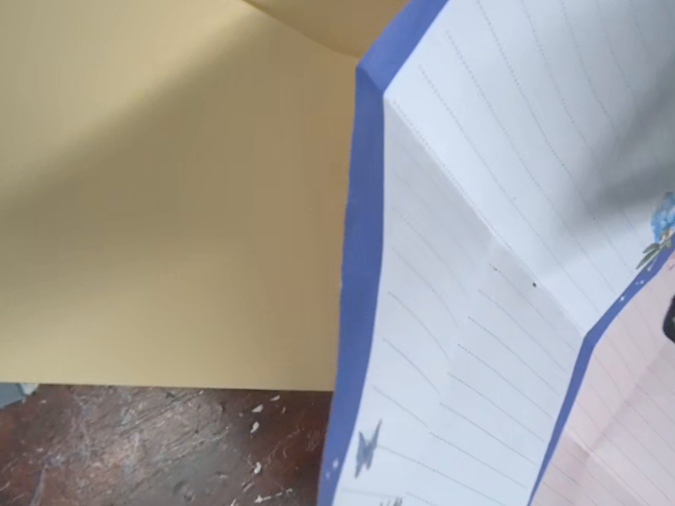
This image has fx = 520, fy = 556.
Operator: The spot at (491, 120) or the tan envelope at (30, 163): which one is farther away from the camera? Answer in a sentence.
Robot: From the camera's viewpoint, the farther of the spot at (491, 120) and the tan envelope at (30, 163) is the spot at (491, 120).
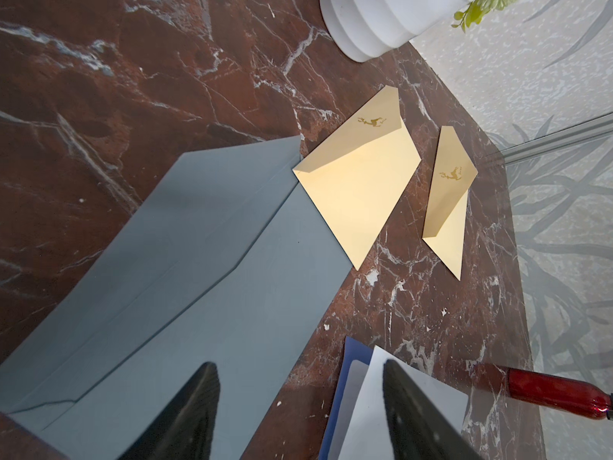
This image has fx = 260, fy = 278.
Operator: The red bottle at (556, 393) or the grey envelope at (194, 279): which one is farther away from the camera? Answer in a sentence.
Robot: From the camera's viewpoint, the farther of the red bottle at (556, 393) and the grey envelope at (194, 279) is the red bottle.
